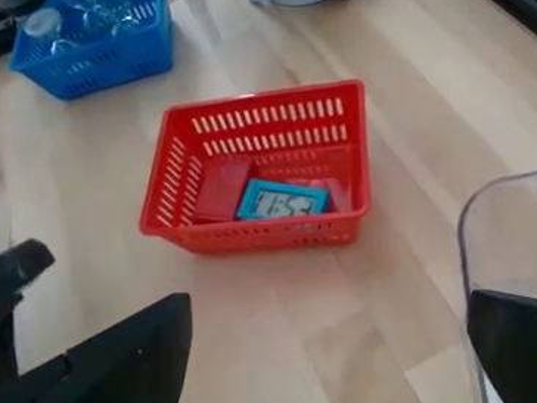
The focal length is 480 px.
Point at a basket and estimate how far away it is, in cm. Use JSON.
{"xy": [258, 167], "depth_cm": 39.0}
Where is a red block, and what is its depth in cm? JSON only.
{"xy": [216, 192], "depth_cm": 37.5}
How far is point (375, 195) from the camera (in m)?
0.357
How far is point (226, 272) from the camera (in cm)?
35.3
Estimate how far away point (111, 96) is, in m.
0.481
